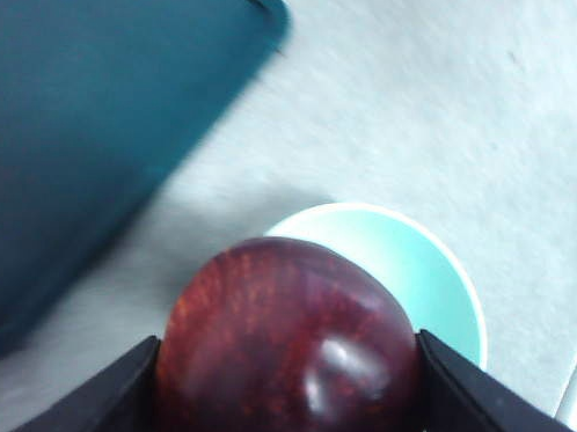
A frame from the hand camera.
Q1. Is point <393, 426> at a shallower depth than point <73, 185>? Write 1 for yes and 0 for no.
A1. 1

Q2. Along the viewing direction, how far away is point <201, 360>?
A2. 4.0 inches.

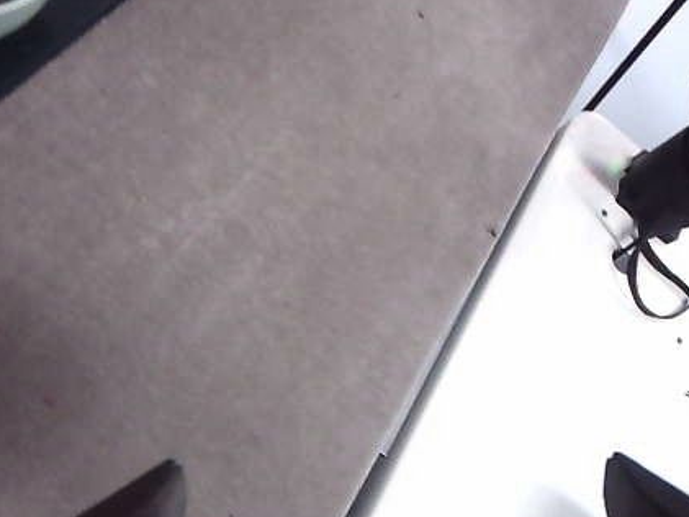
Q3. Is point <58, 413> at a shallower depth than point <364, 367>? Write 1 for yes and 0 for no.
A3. 1

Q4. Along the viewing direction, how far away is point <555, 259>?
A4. 19.4 inches.

